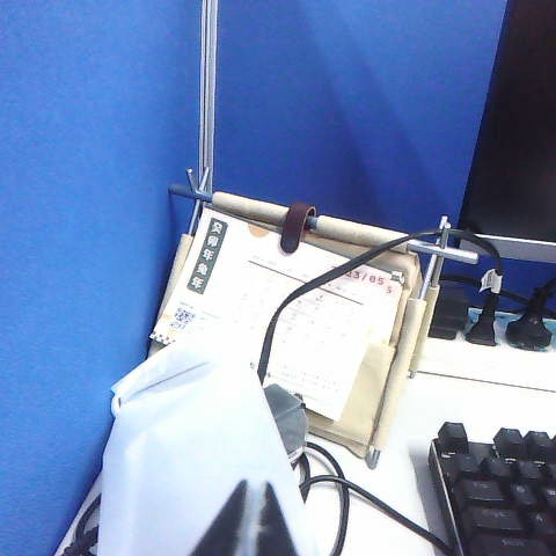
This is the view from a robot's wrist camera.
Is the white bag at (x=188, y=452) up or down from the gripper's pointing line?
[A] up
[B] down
B
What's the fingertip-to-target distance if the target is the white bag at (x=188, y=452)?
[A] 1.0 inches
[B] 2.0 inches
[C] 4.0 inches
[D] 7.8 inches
D
